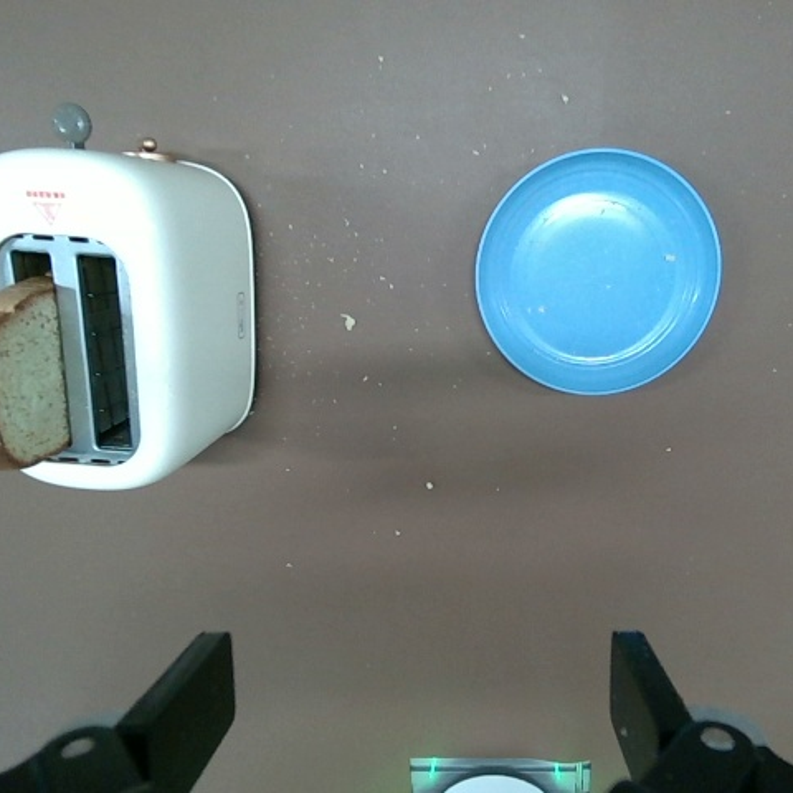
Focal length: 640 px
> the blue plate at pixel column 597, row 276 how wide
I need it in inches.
Around 7.8 inches.
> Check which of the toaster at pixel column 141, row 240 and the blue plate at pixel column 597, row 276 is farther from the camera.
The blue plate.
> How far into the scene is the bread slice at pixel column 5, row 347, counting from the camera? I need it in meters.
Around 0.360 meters.
